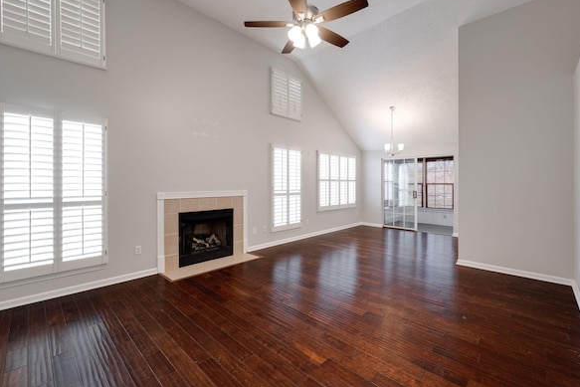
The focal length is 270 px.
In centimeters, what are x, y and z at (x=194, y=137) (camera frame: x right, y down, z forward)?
(-157, -92, 442)

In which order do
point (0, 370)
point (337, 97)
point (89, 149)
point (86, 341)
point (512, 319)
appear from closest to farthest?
point (0, 370)
point (86, 341)
point (512, 319)
point (89, 149)
point (337, 97)

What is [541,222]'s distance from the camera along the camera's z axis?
12.7 ft

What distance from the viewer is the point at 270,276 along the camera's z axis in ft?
13.1

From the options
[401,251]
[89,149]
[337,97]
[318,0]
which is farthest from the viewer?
[337,97]

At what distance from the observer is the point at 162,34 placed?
399 centimetres

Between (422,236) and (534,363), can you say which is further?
(422,236)

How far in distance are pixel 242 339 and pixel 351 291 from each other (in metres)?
1.60

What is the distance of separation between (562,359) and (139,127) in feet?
16.6

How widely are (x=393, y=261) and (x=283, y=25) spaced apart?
4002mm

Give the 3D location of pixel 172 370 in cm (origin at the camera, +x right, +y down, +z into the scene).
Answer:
(-87, 130, 201)

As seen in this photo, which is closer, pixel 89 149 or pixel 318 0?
pixel 89 149

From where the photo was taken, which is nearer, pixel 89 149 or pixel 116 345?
pixel 116 345

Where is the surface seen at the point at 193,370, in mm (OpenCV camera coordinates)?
(-713, 1304, 2022)

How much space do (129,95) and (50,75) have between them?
33.0 inches

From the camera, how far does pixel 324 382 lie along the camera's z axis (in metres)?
1.92

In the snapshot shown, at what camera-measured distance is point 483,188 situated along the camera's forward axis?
4.32 m

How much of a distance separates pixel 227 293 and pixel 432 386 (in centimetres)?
228

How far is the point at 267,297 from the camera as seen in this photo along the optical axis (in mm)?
3272

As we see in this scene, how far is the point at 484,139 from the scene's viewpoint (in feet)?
14.0

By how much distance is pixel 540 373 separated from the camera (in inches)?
80.5

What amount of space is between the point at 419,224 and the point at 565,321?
21.7 ft

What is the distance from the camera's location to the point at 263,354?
222cm
